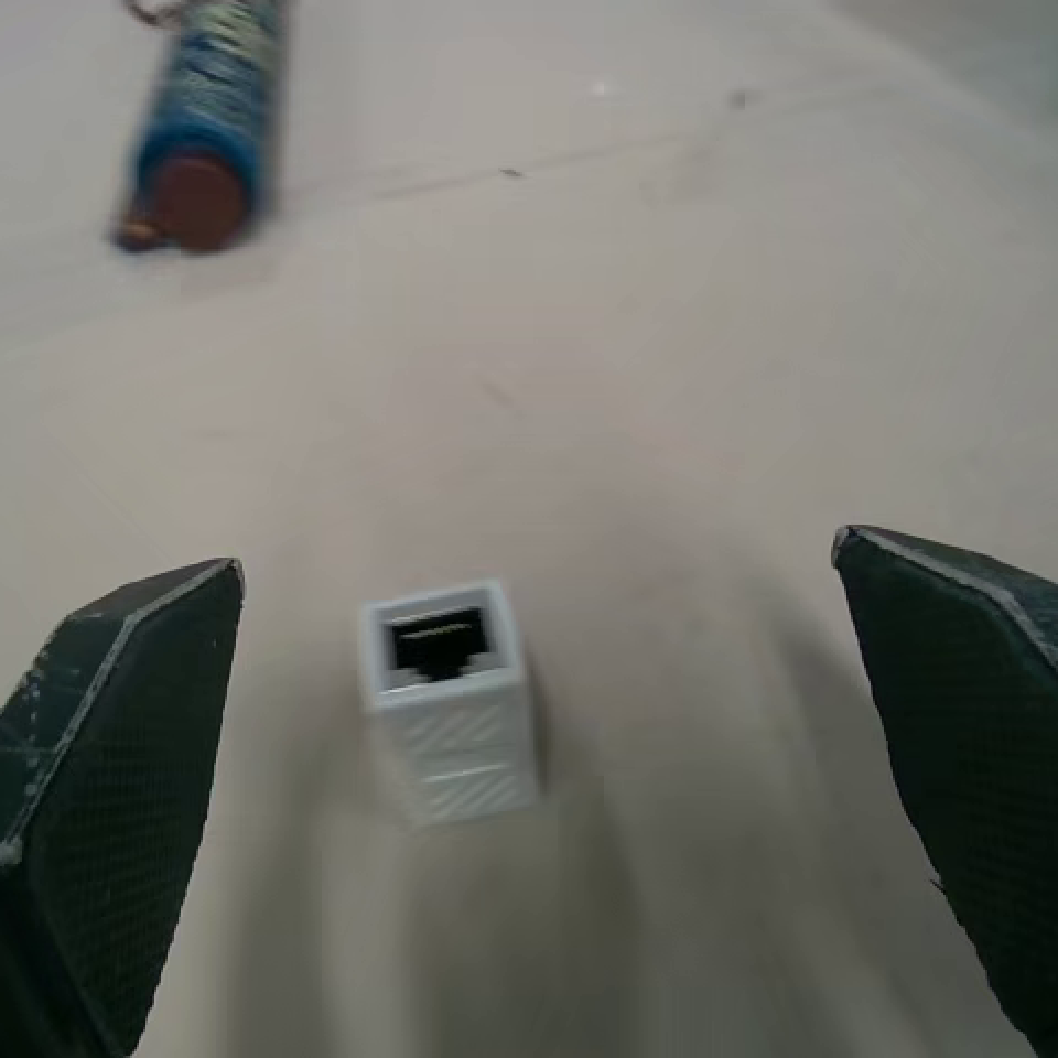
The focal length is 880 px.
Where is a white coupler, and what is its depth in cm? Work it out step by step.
Position in the image: (450, 697)
Edge pixels: (376, 720), (532, 690)
Apparent size = √((532 − 376)² + (720 − 690)²) = 159 px
Physical size ≈ 2.0 cm
Distance = focal length × physical size ÷ apparent size = 880 × 2.0 ÷ 159 = 11.1 cm
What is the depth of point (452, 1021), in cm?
10.7
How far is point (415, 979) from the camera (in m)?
0.11
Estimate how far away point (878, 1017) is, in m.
0.10
